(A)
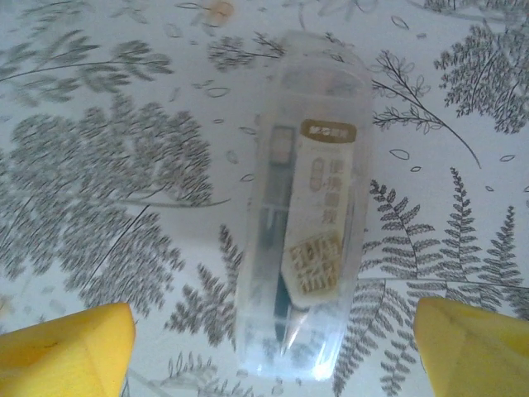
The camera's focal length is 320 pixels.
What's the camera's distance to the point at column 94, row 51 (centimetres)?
16 centimeters
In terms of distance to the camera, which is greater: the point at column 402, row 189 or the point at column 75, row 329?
the point at column 402, row 189
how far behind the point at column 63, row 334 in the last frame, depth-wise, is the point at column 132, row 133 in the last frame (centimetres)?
8 centimeters
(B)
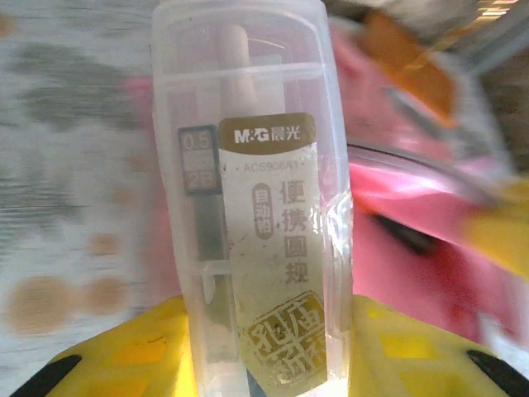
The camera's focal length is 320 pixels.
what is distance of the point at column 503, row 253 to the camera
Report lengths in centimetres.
15 centimeters
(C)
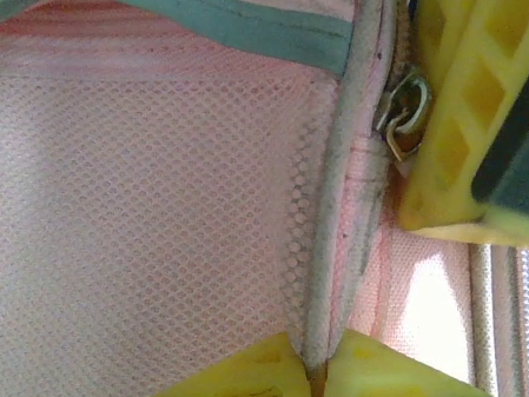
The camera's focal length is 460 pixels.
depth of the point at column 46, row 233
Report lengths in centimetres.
11 centimeters
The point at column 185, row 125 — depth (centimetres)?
10 centimeters
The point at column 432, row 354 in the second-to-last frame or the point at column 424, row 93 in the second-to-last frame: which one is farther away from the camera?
the point at column 424, row 93 in the second-to-last frame
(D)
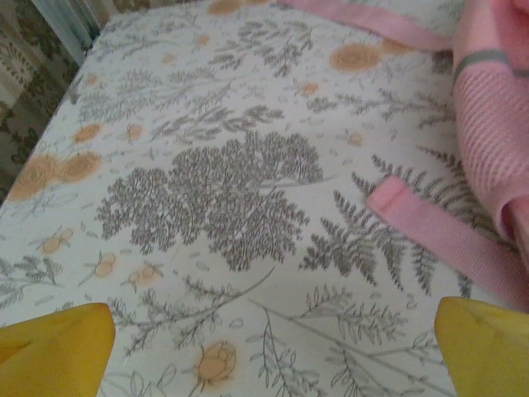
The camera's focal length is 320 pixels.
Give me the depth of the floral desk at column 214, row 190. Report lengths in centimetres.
22 centimeters
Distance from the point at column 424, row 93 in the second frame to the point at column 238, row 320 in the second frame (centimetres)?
56 centimeters
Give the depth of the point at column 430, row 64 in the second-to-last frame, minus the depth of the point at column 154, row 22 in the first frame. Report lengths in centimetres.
-8 centimeters
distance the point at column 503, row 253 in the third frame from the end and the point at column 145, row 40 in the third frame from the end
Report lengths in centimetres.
36 centimeters
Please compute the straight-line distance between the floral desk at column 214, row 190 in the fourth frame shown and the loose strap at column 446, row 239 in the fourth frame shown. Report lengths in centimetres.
14 centimeters
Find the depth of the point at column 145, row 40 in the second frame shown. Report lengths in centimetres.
34 centimeters
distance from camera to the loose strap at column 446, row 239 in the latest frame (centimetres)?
17 centimeters
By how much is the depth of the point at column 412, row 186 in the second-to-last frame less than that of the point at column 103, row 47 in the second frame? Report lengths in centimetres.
23 centimeters
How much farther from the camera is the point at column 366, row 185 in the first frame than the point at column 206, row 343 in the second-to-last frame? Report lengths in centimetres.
4 centimeters
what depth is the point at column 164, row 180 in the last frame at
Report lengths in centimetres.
23 centimeters
